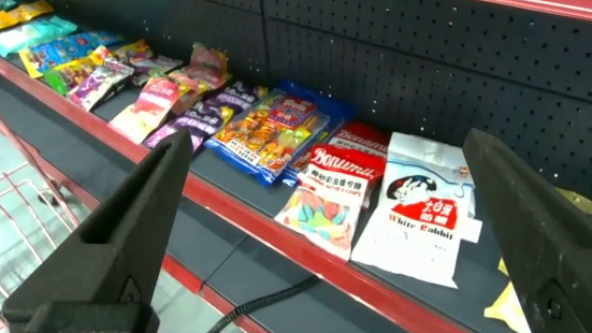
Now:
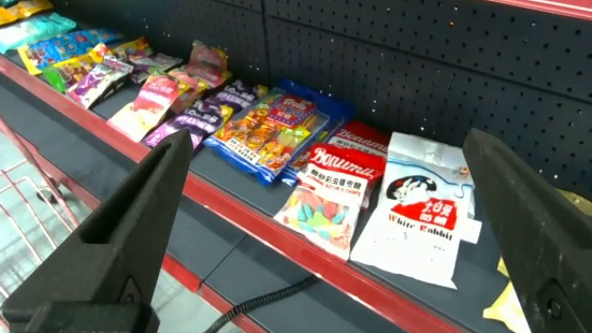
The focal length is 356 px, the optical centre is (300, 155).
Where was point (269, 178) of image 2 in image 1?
[269, 179]
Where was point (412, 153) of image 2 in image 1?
[412, 153]
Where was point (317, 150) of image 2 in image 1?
[317, 151]
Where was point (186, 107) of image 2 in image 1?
[187, 109]
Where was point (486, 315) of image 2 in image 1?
[487, 314]
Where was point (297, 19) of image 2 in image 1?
[296, 21]
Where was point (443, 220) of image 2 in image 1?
[443, 220]
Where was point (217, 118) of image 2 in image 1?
[218, 120]
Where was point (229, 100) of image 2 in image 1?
[229, 101]
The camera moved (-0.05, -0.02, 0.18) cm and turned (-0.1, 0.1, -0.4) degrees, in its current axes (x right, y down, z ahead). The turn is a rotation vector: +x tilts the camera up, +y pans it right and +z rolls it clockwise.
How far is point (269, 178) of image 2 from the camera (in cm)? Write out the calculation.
Same point in image 1: (269, 179)
Lens distortion: small
With the camera's turn undone = (269, 179) rotated by (0.1, -0.1, 0.4) degrees = (268, 178)
Shift in x = 268 - 269 = -1 px, too small to triangulate
Depth ≈ 57.0 cm
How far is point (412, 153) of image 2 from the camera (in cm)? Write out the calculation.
Same point in image 1: (412, 153)
Lens distortion: small
With the camera's turn undone = (412, 153) rotated by (0.1, -0.1, 0.4) degrees = (411, 153)
Shift in x = 411 - 412 = -1 px, too small to triangulate
Depth ≈ 55.7 cm
